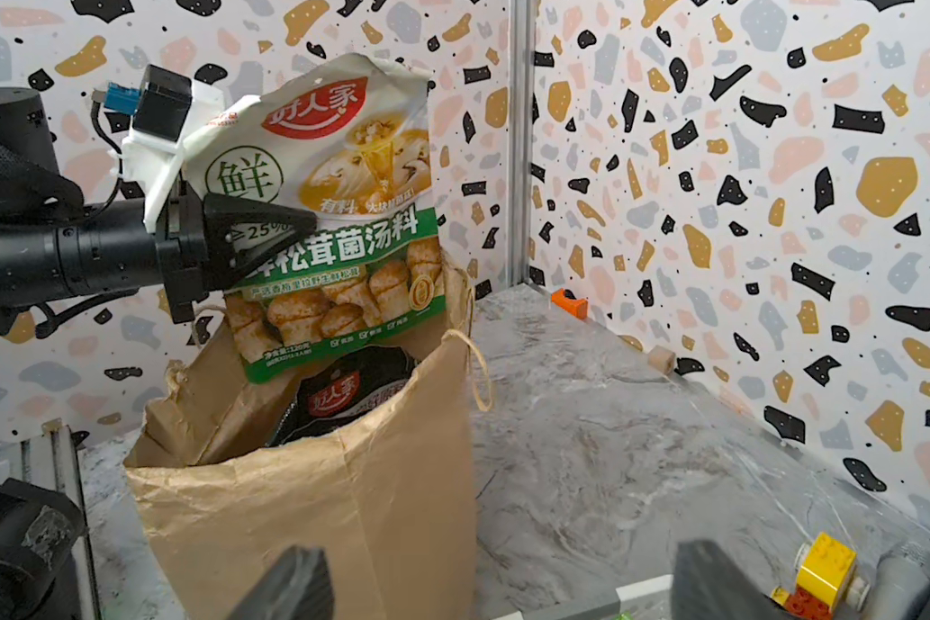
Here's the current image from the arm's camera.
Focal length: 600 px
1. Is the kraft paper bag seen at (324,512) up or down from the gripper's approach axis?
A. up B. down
B
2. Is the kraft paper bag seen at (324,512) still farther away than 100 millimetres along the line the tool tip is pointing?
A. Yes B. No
A
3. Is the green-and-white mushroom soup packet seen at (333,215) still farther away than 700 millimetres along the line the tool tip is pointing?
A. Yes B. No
B
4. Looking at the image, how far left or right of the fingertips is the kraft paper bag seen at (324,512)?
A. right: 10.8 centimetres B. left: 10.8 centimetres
B
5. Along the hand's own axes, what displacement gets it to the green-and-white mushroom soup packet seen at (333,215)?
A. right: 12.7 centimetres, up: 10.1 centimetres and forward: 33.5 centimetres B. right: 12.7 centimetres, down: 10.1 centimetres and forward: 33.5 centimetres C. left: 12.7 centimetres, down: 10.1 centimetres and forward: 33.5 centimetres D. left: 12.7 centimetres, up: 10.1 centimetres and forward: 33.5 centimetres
C
